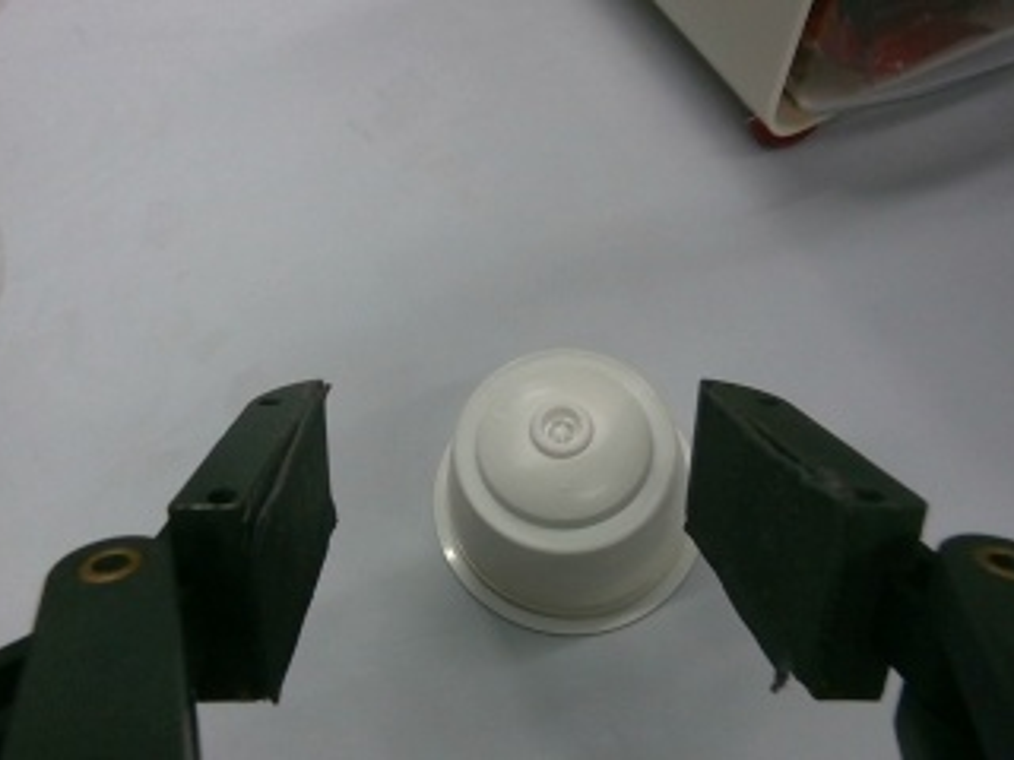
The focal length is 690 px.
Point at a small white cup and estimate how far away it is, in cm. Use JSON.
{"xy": [571, 552], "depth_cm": 10.8}
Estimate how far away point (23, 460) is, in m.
0.165
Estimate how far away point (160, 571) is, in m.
0.065
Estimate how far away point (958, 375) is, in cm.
14.0
